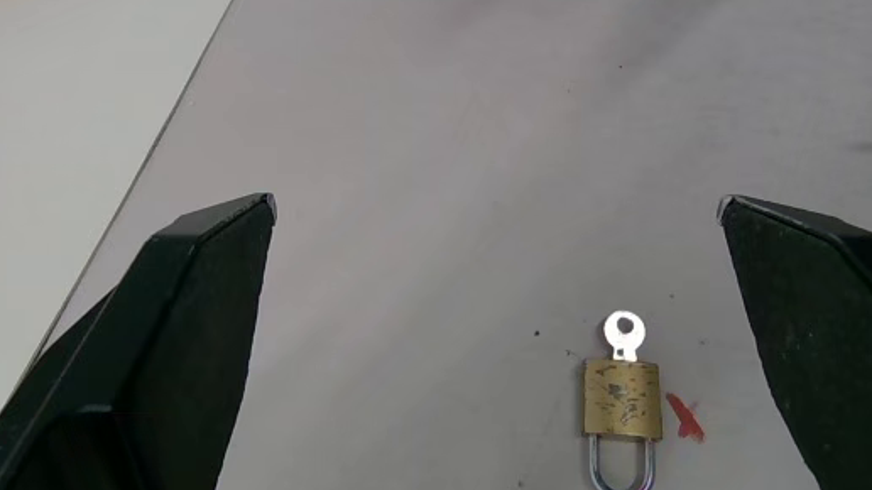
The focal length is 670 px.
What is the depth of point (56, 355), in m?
0.06
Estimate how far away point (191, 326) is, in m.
0.07
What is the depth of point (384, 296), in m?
0.22
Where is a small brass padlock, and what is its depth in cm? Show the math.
Position in the image: (621, 389)
Opposite edges: (583, 408), (659, 408)
Apparent span = 659 - 583 = 76 px
Actual span ≈ 2.1 cm
Distance from the camera = focal length × actual span / apparent span = 670 × 2.1 / 76 = 18.5 cm
